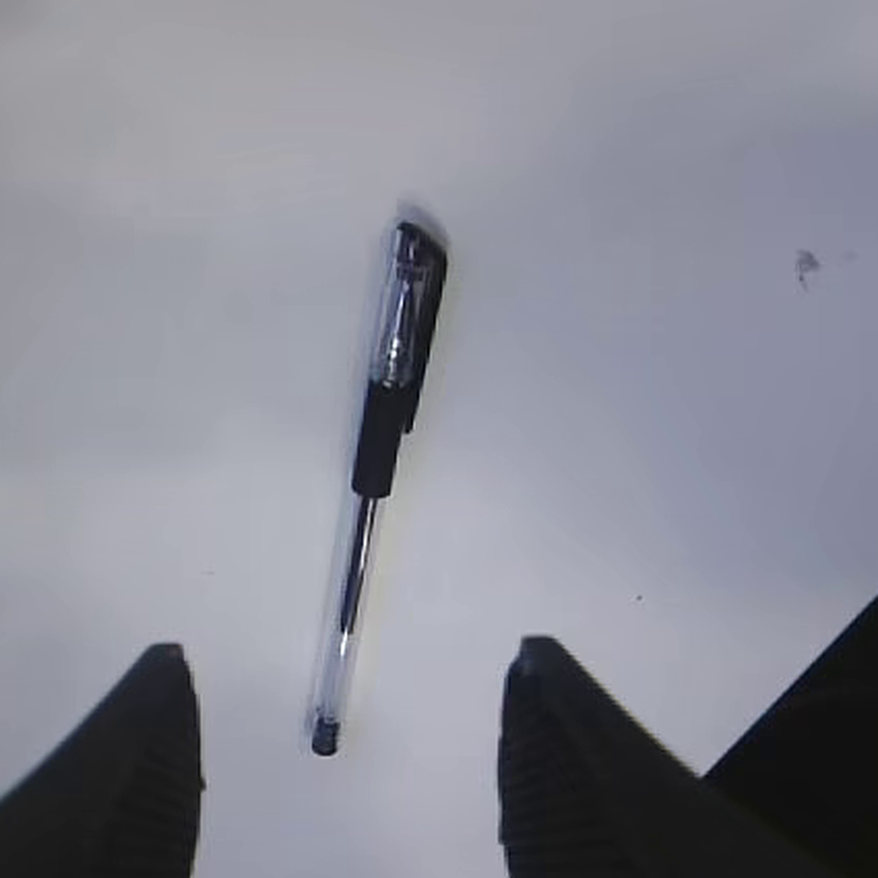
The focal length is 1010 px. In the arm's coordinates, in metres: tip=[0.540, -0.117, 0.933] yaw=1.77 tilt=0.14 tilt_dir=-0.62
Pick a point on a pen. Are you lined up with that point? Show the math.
Pen: at (418, 263)
Spot straight below the gripper: (388, 282)
Error right in the picture ~ 0.006 m
Error up in the picture ~ 0.006 m
Picture right, in the arm's axes = (cos(yaw), sin(yaw)) = (cos(1.77), sin(1.77)) = (-0.198, 0.980)
Picture up, in the arm's axes = (-sin(yaw), cos(yaw)) = (-0.980, -0.198)
Move = error right * picture right + error up * picture up = 0.006 * (-0.198, 0.980) + 0.006 * (-0.980, -0.198) = (-0.007, 0.005) m
Target = tip + move = (0.540, -0.117) + (-0.007, 0.005) = (0.533, -0.112) m
Distance to move = sqrt((-0.007)**2 + 0.005**2) = 0.009 m
Lined up (within 0.02 m)? 0.009 < 0.02, so yes
